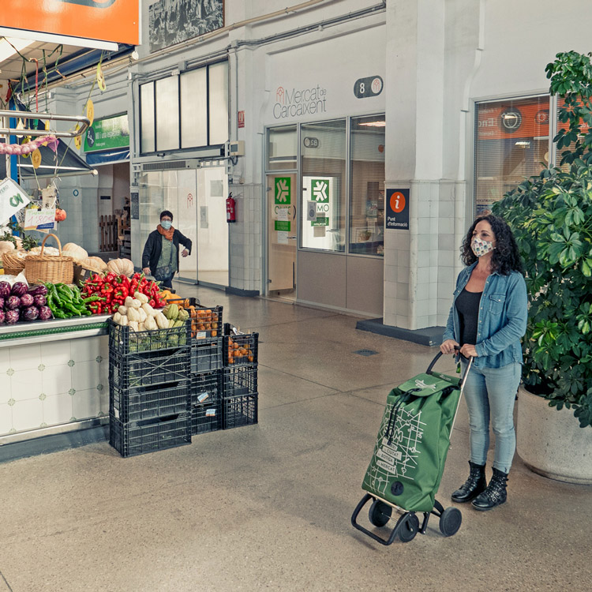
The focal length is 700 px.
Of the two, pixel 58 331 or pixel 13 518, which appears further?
pixel 58 331

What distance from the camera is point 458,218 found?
9.51 m

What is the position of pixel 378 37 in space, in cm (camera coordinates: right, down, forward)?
(122, -384, 1035)

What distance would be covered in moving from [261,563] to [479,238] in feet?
7.29

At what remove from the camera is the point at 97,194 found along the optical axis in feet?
73.9

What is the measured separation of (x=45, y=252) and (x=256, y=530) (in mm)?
4311

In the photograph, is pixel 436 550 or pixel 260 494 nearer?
pixel 436 550

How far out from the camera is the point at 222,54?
43.8 feet

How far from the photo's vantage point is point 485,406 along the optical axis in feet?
14.1

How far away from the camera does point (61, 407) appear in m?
5.30

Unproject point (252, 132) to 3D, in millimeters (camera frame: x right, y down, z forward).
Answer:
(-796, -3030, 12898)

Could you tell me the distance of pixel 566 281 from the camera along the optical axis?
447 centimetres

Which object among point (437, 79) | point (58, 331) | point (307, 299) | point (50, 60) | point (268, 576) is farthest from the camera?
point (307, 299)

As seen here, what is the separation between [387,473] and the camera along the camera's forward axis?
3760mm

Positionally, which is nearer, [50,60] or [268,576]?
[268,576]

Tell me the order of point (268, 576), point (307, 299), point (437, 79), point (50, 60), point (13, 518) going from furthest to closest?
point (307, 299) > point (437, 79) > point (50, 60) > point (13, 518) > point (268, 576)

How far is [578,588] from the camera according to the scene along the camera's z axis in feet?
11.2

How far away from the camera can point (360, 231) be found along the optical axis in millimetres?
11055

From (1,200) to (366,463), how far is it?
4.47 m

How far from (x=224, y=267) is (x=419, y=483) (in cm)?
1108

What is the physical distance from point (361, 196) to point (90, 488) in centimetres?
741

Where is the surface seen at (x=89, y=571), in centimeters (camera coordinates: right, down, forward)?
(-105, 140, 354)

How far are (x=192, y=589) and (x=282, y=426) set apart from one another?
2.50 meters
